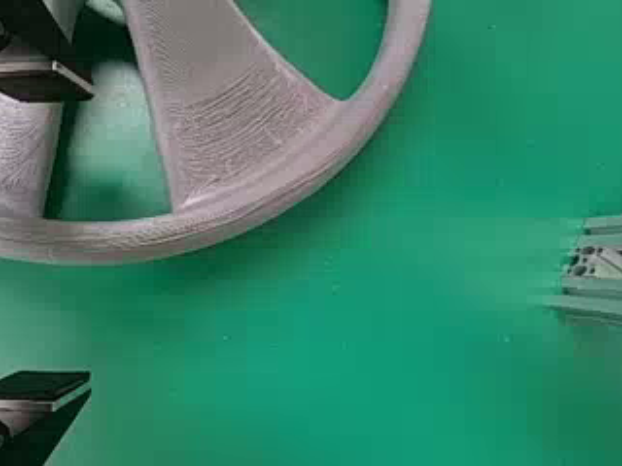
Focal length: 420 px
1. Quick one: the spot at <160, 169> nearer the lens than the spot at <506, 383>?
Yes.
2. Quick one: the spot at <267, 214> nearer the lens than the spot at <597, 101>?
Yes.
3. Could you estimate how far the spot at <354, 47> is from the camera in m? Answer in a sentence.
The photo places the spot at <354, 47> at a depth of 0.223 meters.
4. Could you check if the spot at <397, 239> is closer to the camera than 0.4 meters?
Yes.
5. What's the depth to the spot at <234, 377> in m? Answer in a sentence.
Measured from the camera, the spot at <234, 377> is 0.202 meters away.
